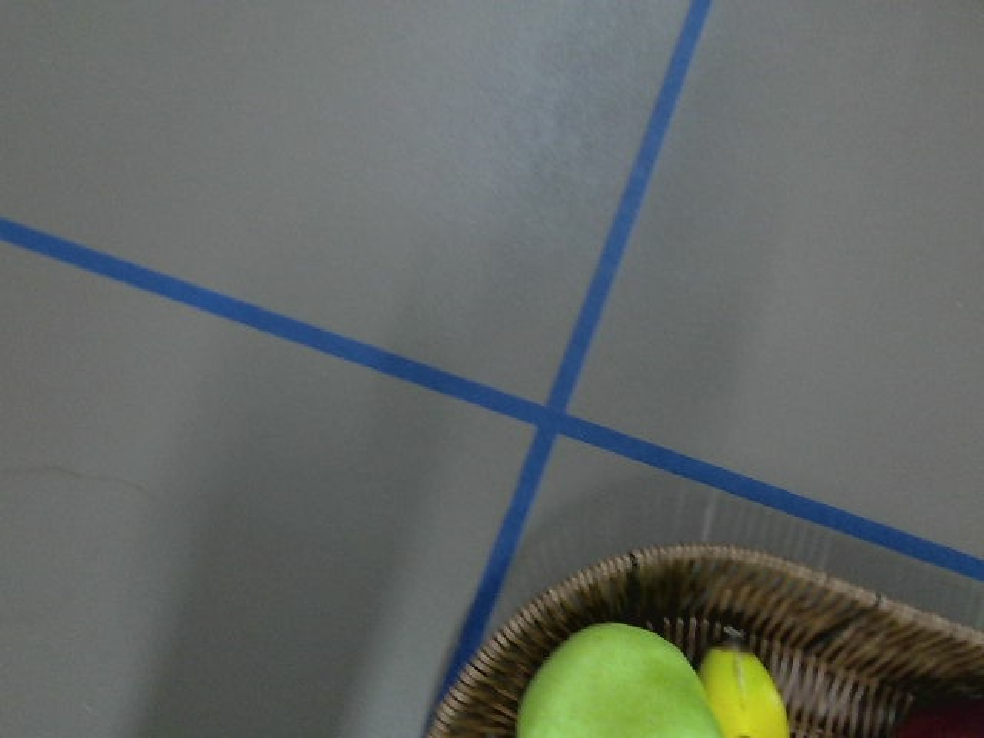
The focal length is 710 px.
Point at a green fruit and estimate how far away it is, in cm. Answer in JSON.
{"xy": [617, 680], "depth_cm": 26.0}
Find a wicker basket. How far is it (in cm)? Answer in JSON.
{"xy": [852, 654], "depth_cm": 30.1}
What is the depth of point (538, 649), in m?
0.284
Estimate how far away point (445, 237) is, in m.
0.339
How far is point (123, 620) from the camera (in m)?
0.308
